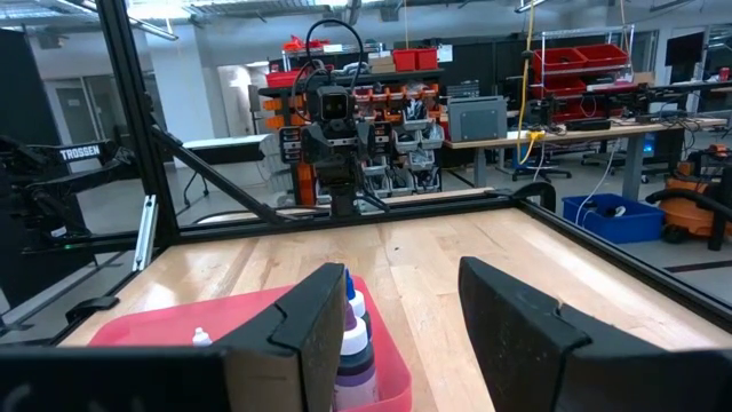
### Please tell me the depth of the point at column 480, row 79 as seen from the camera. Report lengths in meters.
3.86 m or so.

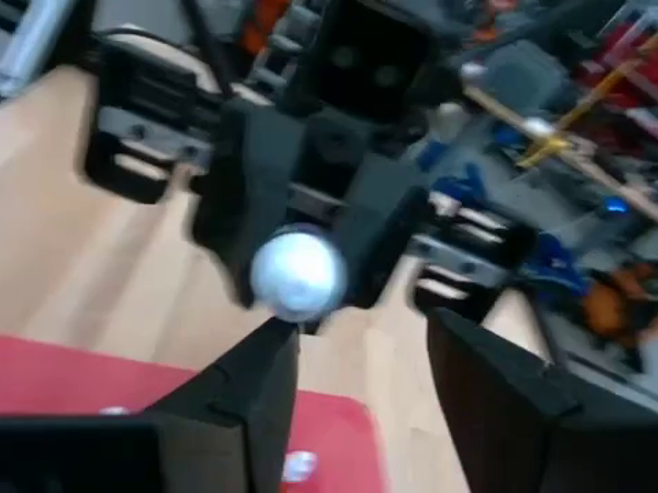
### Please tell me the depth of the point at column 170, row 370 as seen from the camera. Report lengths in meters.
0.26 m or so.

